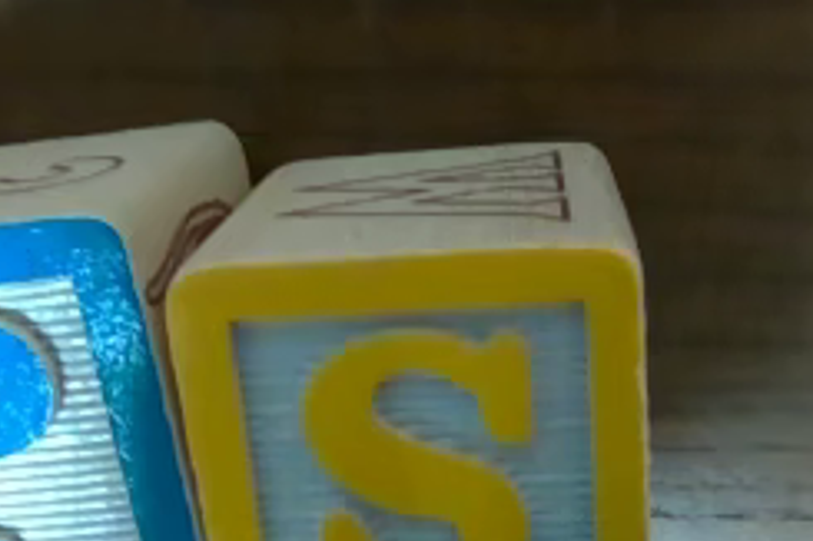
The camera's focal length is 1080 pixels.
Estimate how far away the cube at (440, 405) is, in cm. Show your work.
True size ≈ 2.9 cm
Edges: (186, 421), (643, 393)
Size in the image = √((643 - 186)² + (421 - 393)²) = 458 px
Depth = focal length · true size / size in the image = 1080 · 2.9 / 458 = 6.8 cm
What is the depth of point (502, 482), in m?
0.070
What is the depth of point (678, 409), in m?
0.100
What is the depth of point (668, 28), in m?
0.089
